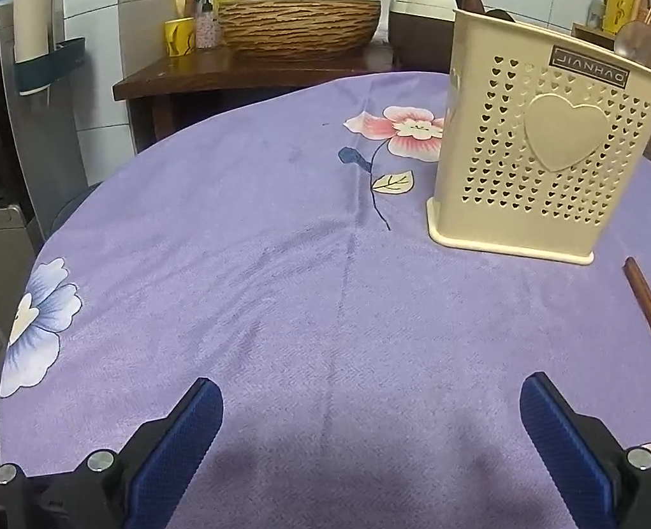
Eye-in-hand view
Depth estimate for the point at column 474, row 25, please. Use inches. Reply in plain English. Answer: The point at column 474, row 25 is at a depth of 6.5 inches.
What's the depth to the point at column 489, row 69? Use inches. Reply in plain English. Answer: The distance between the lens and the point at column 489, row 69 is 7.0 inches.
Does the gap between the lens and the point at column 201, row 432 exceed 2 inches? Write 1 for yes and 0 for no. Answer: 1
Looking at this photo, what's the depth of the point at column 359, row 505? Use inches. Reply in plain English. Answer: The depth of the point at column 359, row 505 is 5.2 inches.
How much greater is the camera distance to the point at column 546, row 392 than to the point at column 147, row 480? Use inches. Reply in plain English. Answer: With the point at column 147, row 480 set to zero depth, the point at column 546, row 392 sits at 0.8 inches.
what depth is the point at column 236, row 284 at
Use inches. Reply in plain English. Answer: From the viewpoint of this photo, the point at column 236, row 284 is 8.9 inches away.
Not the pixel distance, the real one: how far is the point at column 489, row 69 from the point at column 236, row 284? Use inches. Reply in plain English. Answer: The real-world distance between the point at column 489, row 69 and the point at column 236, row 284 is approximately 7.3 inches.
